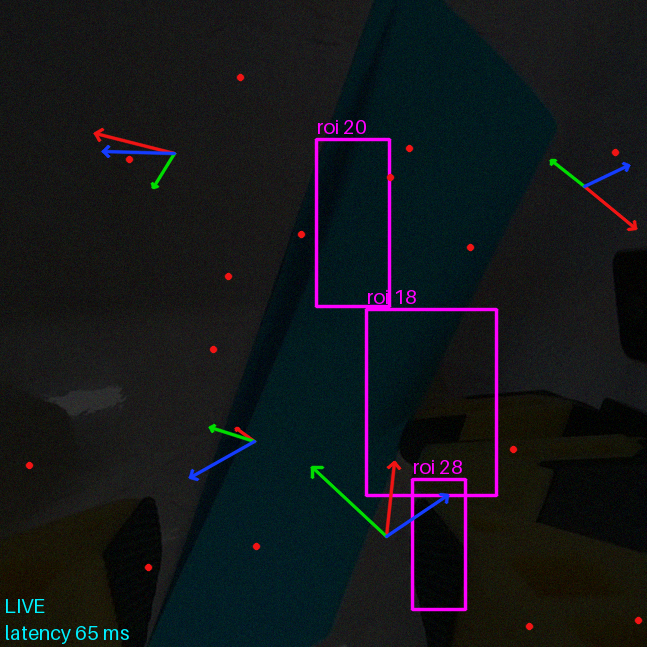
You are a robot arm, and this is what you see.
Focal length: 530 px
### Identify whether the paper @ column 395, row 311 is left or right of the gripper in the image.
Right

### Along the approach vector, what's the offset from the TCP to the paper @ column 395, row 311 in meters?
Approx. 0.078 m

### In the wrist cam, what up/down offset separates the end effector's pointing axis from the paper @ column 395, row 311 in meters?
Up 0.006 m

